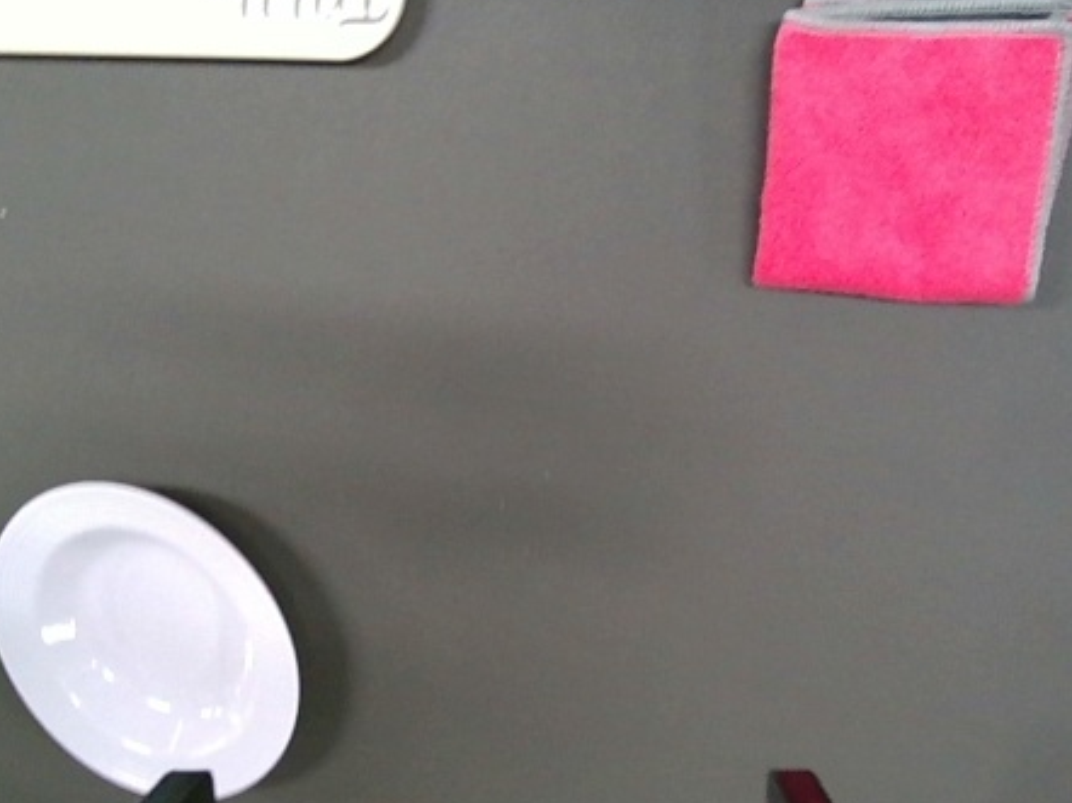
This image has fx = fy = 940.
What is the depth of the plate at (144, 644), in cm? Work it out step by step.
True size ≈ 22.0 cm
Opposite edges: (16, 514), (270, 768)
Size in the image = √((270 - 16)² + (768 - 514)²) = 359 px
Depth = focal length × true size / size in the image = 940 × 22.0 / 359 = 57.6 cm
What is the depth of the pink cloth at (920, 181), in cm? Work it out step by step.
True size ≈ 12.2 cm
Opposite edges: (910, 298), (936, 1)
Size in the image = √((936 - 910)² + (298 - 1)²) = 298 px
Depth = focal length × true size / size in the image = 940 × 12.2 / 298 = 38.5 cm
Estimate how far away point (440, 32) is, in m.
0.446
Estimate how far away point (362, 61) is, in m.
0.460
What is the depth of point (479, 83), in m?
0.449
